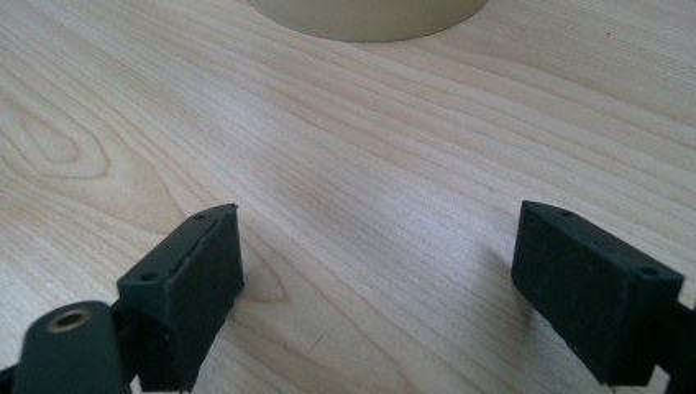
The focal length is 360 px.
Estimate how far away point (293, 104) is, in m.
0.13
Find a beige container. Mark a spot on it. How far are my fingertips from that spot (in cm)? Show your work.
Where the fingertips would meet: at (375, 224), depth ≈ 11.2 cm
Beige container: at (337, 20), depth ≈ 14.3 cm
Ahead = object depth − fingertip depth = 14.3 − 11.2 = 3.1 cm
Right of the fingertips ≈ -1.3 cm
Down from the fingertips ≈ -8.0 cm
Straight-line distance = √(ahead² + right² + down²) = √(3.1² + (-1.3)² + (-8.0)²) = 8.7 cm
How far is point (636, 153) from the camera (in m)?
0.12
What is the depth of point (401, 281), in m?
0.10
